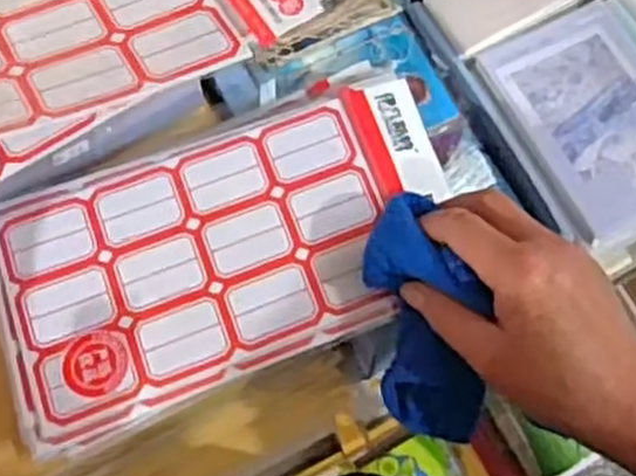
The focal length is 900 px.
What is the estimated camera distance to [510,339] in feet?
1.346

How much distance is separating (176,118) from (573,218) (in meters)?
0.243

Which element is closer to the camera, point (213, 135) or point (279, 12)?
point (279, 12)

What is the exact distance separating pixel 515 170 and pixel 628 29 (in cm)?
13.0

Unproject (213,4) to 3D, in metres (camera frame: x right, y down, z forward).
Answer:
(-0.051, -0.115, 0.434)

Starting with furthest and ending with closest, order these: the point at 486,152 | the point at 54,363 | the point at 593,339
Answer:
the point at 486,152 > the point at 54,363 > the point at 593,339

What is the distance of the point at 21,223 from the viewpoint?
0.487 meters

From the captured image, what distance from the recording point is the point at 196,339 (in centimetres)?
47.0

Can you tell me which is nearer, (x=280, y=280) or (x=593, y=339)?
(x=593, y=339)

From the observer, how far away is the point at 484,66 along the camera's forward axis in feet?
1.847

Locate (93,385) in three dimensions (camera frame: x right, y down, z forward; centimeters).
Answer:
(-11.1, 7.1, 46.3)

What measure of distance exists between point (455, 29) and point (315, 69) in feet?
0.302

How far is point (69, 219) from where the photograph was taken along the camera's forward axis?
488mm

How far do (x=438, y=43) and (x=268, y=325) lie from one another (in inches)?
8.47

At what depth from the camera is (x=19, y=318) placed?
47.3 centimetres

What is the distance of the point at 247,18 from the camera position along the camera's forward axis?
42.8 centimetres

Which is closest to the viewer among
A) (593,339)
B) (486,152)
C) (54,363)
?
(593,339)

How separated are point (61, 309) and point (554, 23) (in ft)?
1.155

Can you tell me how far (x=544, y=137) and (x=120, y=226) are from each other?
25.8 centimetres

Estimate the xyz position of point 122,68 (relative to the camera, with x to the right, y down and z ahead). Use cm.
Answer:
(-9.0, -7.9, 41.2)

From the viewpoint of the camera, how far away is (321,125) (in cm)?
50.1

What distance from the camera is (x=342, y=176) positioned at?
495mm

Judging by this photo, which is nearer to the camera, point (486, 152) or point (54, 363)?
point (54, 363)
